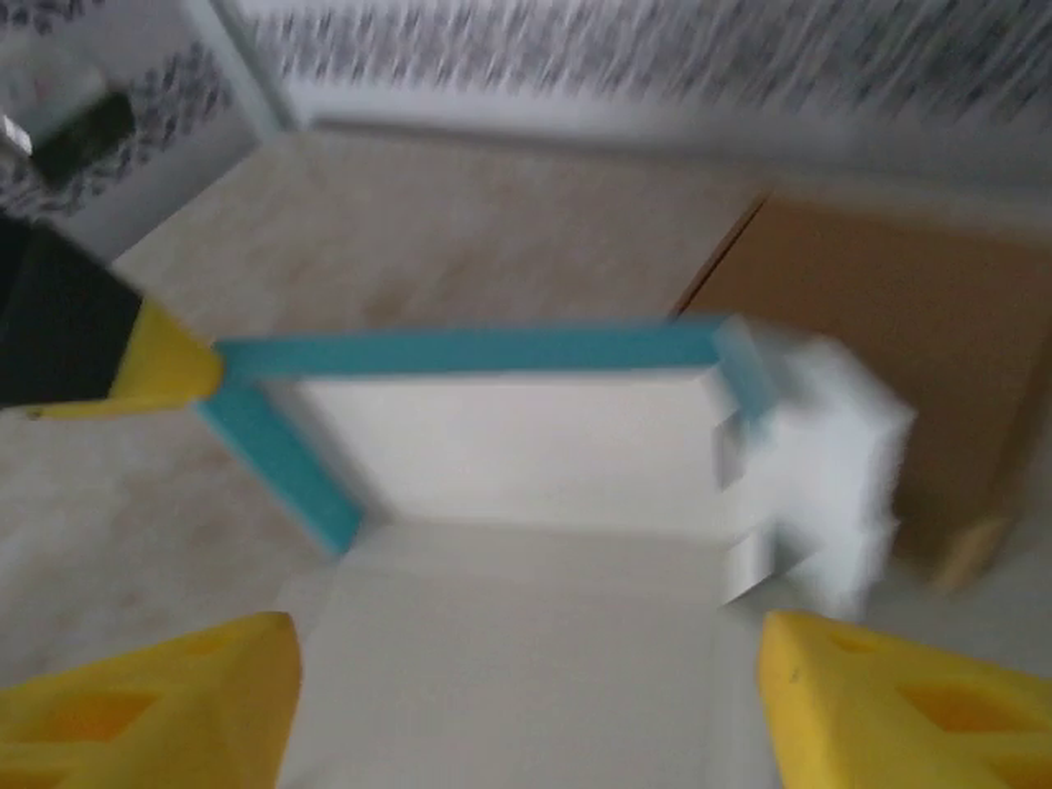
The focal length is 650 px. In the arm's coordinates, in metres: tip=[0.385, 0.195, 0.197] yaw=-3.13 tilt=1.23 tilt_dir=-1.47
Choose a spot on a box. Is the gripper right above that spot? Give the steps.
Box: at (944, 311)
Going straight down, the gripper lands: below the picture
Gap right in the picture: about 0.155 m
Gap up in the picture: about 0.177 m
Picture right, in the arm's axes = (cos(yaw), sin(yaw)) = (cos(-3.13), sin(-3.13)) = (-1.000, -0.012)
Picture up, in the arm's axes = (-sin(yaw), cos(yaw)) = (0.012, -1.000)
Move = gap right * picture right + gap up * picture up = 0.155 * (-1.000, -0.012) + 0.177 * (0.012, -1.000) = (-0.153, -0.179) m
New position = tip + move = (0.385, 0.195) + (-0.153, -0.179) = (0.232, 0.016) m
Distance to move = sqrt((-0.153)^2 + (-0.179)^2) = 0.235 m
Lined up (within 0.02 m)? 0.235 >= 0.02, so no
